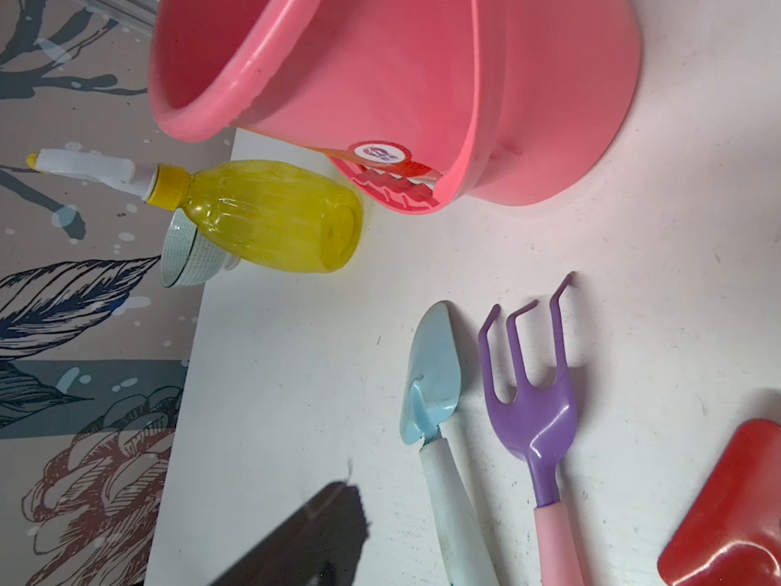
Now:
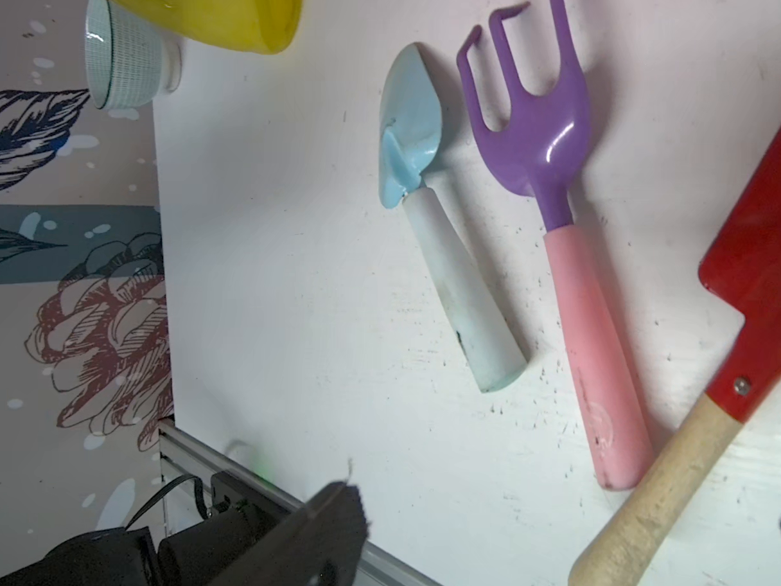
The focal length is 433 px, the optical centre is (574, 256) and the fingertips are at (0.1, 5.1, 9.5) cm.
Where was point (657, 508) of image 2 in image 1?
out of view
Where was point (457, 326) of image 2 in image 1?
[452, 578]
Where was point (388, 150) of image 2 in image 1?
[414, 399]
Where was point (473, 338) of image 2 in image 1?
out of view
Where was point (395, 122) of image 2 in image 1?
[423, 378]
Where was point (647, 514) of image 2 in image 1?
out of view
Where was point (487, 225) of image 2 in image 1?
[487, 471]
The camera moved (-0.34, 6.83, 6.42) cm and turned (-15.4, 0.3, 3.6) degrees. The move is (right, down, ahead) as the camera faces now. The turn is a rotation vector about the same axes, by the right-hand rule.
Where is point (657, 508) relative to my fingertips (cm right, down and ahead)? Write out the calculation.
Match in image 1: out of view, so can't triangulate
Depth by eye ≈ 15.3 cm
Right of the camera ≈ 2.9 cm
Down from the camera ≈ 8.3 cm
From the fingertips = (right, down, depth) − fingertips = (2.9, 8.3, 15.3) − (0.1, 5.1, 9.5) = (2.8, 3.2, 5.8) cm
Would closing now pinch that exact spot? no
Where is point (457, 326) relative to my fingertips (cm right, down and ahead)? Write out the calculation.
Match in image 1: (452, 578)
Lens distortion: small, but non-square pixels can throw off triangulation
Depth by eye ≈ 20.9 cm
Right of the camera ≈ -5.6 cm
Down from the camera ≈ 3.1 cm
From the fingertips = (right, down, depth) − fingertips = (-5.6, 3.1, 20.9) − (0.1, 5.1, 9.5) = (-5.7, -2.0, 11.4) cm
Would closing now pinch that exact spot? no
